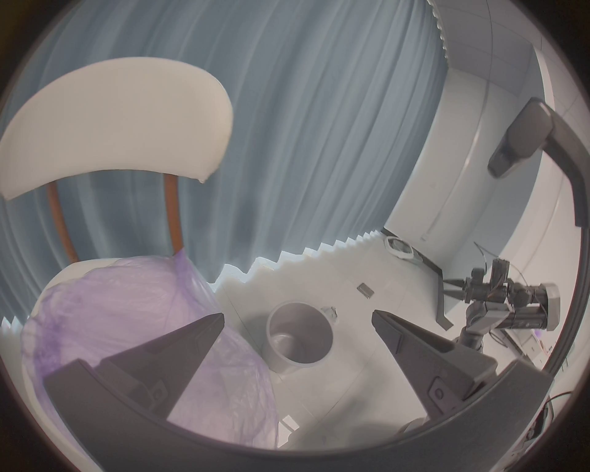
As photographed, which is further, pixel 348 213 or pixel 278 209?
pixel 348 213

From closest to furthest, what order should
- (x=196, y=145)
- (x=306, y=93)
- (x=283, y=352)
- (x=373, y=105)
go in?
(x=196, y=145) < (x=306, y=93) < (x=283, y=352) < (x=373, y=105)

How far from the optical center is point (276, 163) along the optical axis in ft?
1.740

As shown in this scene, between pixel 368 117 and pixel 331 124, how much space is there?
1.084 feet

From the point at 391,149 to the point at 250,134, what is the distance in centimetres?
110.6

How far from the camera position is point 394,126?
2.884 feet

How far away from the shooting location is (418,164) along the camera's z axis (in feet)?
5.028

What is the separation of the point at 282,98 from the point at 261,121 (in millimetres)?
105

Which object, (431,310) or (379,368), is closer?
(379,368)

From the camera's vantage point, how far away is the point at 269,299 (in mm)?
777

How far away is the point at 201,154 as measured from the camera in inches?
7.43

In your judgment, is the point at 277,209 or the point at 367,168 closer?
the point at 277,209

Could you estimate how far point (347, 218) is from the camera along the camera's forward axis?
122.7cm

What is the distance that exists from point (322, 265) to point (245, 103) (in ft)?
3.381

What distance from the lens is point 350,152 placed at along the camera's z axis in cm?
80.7

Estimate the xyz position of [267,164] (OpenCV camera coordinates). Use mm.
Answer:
(-97, -252, 527)

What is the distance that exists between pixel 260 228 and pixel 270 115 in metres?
0.433

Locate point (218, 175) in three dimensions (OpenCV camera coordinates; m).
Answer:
(-0.232, -0.186, 0.443)

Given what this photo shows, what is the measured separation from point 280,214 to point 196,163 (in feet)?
1.982

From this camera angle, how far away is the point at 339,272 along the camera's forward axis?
1.124 meters

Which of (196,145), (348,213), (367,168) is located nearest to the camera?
(196,145)

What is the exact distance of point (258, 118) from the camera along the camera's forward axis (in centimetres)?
44.9

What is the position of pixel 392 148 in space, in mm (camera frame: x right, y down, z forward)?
(767, -690, 1025)
